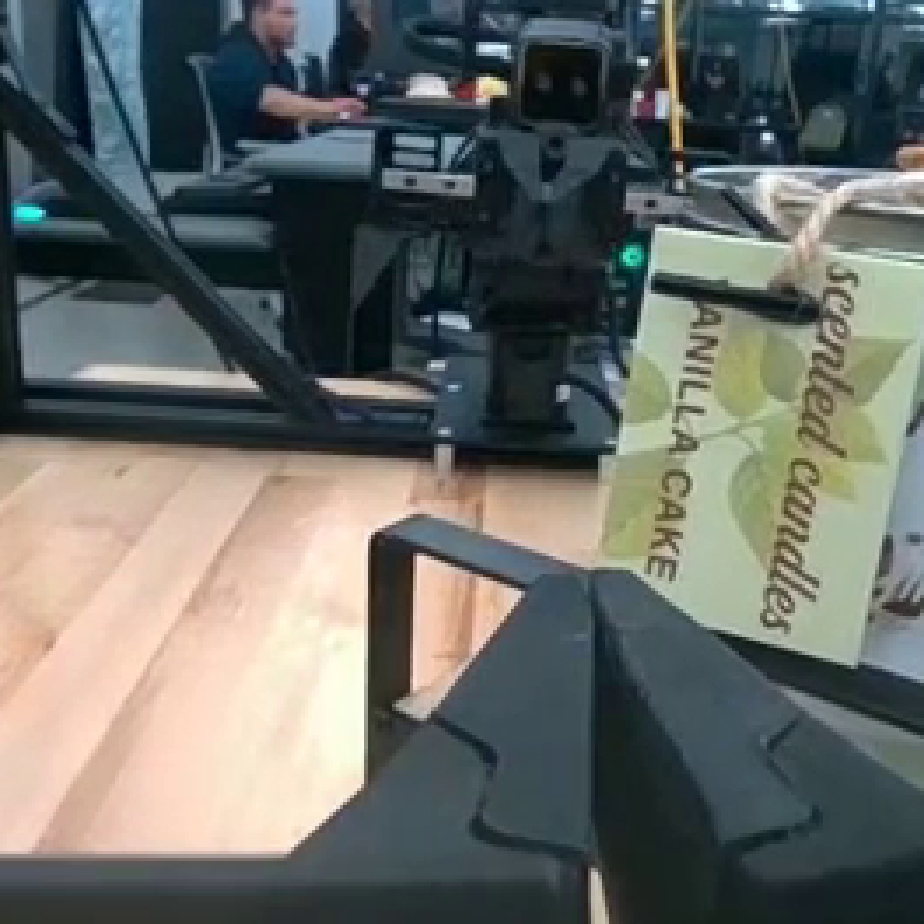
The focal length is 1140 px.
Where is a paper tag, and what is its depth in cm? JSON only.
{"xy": [771, 404], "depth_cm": 14.2}
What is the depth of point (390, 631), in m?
0.194
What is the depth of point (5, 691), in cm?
46.7
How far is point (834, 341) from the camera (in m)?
0.139
